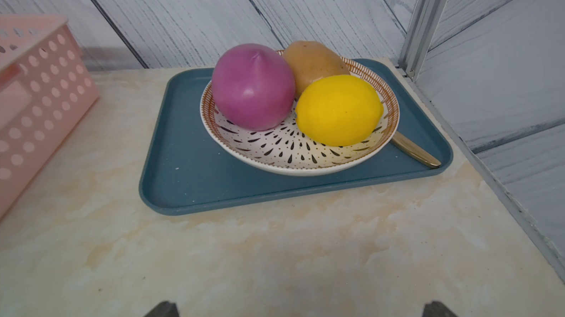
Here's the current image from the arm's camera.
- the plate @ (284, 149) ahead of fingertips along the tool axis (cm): 14.7
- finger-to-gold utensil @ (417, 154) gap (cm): 19.6
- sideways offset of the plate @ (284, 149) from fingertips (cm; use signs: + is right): -2.5
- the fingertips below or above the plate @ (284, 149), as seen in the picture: below
